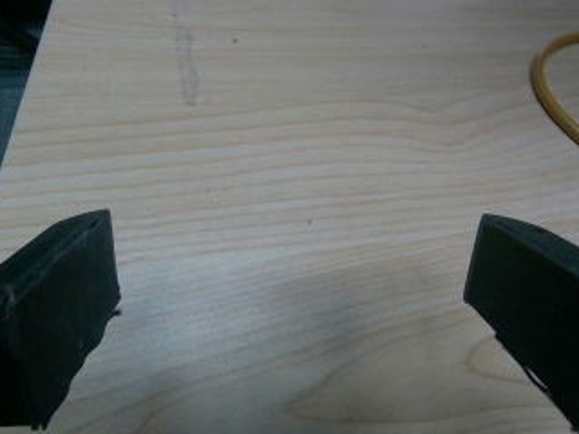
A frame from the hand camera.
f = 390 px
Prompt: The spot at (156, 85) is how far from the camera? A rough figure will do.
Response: 8 inches

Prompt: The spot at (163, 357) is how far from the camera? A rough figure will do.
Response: 4 inches

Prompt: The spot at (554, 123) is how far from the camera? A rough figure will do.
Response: 8 inches

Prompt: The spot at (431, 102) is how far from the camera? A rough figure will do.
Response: 8 inches

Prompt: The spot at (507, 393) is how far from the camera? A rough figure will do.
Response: 5 inches

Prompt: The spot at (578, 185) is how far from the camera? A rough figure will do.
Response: 7 inches

